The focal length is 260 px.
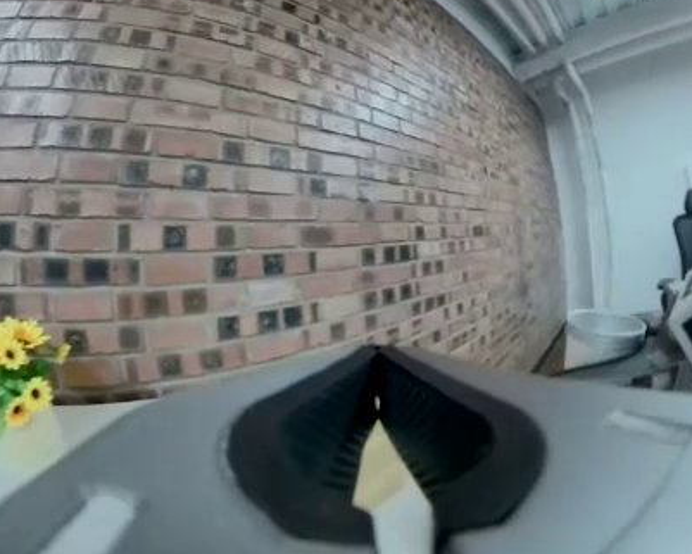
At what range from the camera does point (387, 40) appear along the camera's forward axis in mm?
670

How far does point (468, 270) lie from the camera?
3.140ft

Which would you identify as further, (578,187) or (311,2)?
(578,187)

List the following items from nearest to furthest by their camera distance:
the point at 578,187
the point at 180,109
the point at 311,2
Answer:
the point at 180,109
the point at 311,2
the point at 578,187

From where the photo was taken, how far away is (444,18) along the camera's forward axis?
878 millimetres

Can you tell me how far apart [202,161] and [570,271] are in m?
2.877

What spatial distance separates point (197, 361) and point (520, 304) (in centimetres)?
149.5

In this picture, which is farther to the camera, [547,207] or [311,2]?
[547,207]

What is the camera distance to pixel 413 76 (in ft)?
2.449

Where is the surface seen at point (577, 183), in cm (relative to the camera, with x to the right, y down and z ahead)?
(216.4, -77.2, 178.8)

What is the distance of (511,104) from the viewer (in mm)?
1330

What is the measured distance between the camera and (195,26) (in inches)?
14.41

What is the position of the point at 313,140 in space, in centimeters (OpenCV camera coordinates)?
(-8.3, -32.0, 55.9)

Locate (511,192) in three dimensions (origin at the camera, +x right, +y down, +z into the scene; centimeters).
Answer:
(92.7, -44.2, 123.0)

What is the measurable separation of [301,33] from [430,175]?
602 millimetres

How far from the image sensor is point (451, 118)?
883 millimetres

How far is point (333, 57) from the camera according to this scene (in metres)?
0.564

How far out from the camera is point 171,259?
0.426 m

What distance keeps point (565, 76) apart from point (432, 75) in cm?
172.1

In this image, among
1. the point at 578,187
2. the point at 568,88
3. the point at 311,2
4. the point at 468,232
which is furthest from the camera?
the point at 578,187

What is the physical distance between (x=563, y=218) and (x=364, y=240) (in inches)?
95.97

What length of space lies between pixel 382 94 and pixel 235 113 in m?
0.471
